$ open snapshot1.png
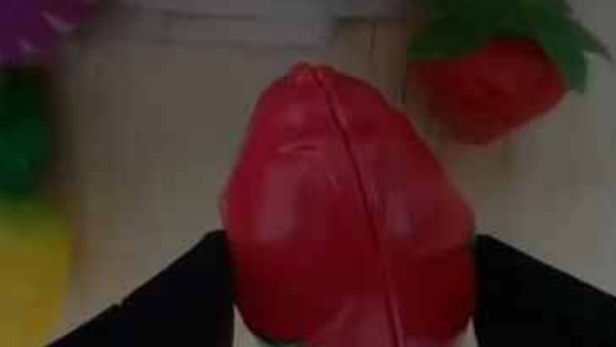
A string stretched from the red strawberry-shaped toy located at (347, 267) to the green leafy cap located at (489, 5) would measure 55 millimeters.
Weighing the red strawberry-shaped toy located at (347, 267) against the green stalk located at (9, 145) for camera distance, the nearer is the red strawberry-shaped toy.
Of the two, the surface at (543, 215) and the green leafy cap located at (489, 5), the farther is the surface at (543, 215).
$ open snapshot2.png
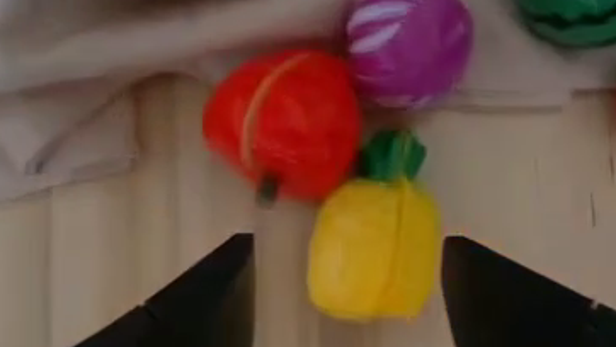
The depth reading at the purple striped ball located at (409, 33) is 194 millimeters.
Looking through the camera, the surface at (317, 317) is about 225 millimeters away.
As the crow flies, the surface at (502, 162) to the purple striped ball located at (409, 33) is 75 millimeters.
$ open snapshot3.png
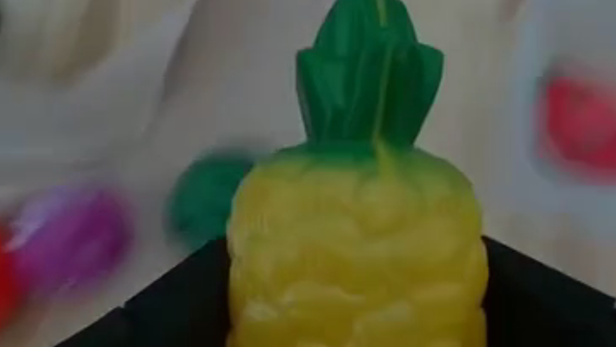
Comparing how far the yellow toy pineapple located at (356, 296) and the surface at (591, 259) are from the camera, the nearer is the yellow toy pineapple located at (356, 296).
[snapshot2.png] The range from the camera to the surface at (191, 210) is 233 millimeters.
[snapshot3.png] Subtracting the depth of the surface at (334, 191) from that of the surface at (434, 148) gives 254 millimeters.
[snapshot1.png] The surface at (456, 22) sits 102 millimeters from the camera.
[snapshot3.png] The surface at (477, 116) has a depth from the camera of 344 millimeters.
